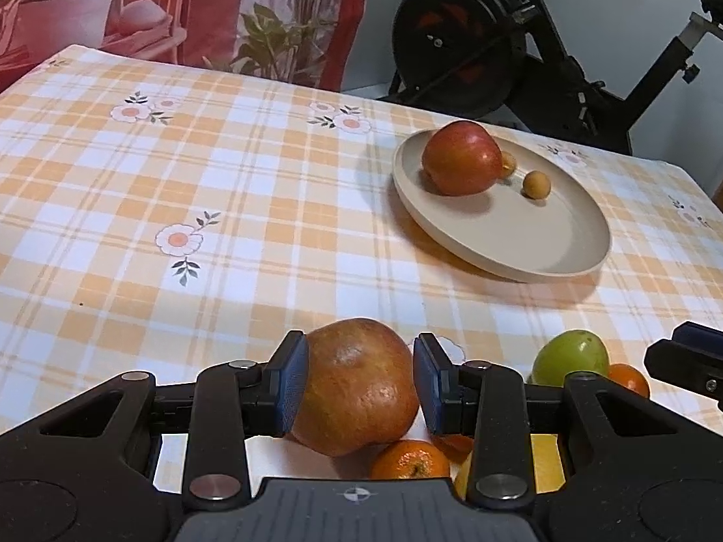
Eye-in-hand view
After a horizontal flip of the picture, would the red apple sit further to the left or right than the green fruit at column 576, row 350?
Right.

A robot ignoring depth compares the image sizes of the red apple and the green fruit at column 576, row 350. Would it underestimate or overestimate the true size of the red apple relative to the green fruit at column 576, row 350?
Underestimate.

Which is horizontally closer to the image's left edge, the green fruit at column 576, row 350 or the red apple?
The red apple.

